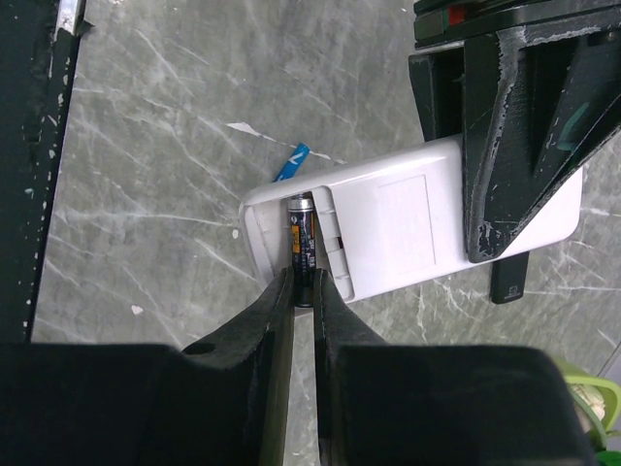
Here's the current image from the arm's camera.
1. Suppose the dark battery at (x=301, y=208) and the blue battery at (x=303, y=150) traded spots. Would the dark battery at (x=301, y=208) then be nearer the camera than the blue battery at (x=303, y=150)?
no
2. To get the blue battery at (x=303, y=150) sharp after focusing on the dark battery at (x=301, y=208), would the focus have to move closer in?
no
